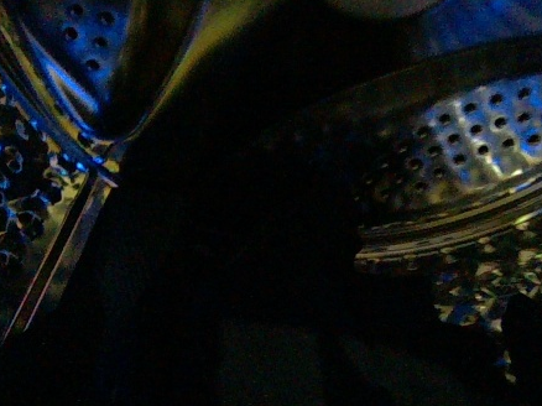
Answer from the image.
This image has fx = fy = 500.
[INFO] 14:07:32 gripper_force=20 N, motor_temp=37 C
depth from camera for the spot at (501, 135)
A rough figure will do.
Roughly 0.37 m
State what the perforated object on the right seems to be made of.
It seems to be made of shiny metal.
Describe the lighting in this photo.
The scene is very dark, with only a few bluish and yellowish highlights.
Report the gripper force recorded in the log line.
The recorded gripper force is 20 N.
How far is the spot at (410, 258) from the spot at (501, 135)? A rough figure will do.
Roughly 0.12 m
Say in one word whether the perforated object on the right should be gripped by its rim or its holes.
Rim
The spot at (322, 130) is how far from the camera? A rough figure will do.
Roughly 0.36 m
